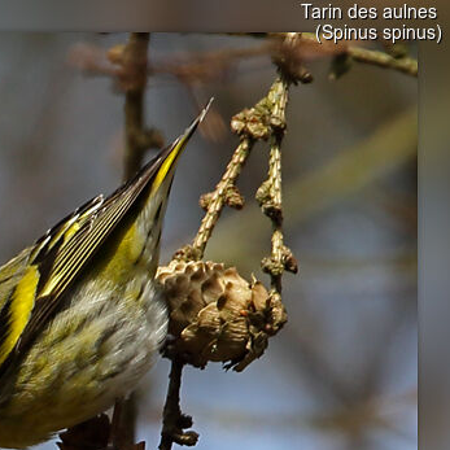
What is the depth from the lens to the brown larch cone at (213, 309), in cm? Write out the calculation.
Edges: (168, 313), (286, 313)
Real size across the view: about 2.6 cm
Size in the image = 286 - 168 = 118 px
Focal length: about 15930 px
Distance from the camera = focal length * real size / size in the image = 15930 * 2.6 / 118 = 351.0 cm
